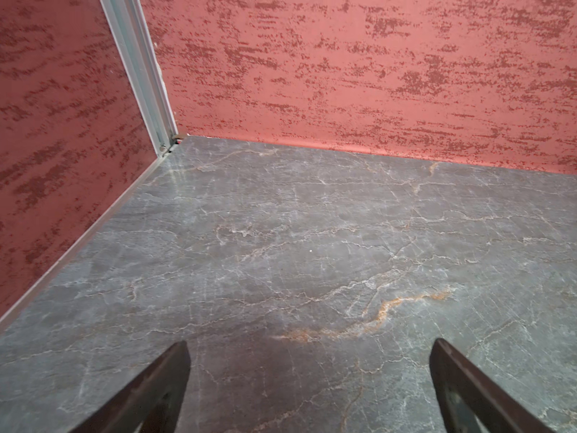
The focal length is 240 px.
Input: depth from camera for the surface at x=368, y=269
A. 132mm
B. 247mm
Output: B
Input: Need depth of the surface at x=283, y=192 from the camera.
A. 335mm
B. 179mm
C. 51mm
D. 95mm
Output: A
Input: Estimate the distance between the camera and the surface at x=389, y=253.
A. 262mm
B. 123mm
Output: A
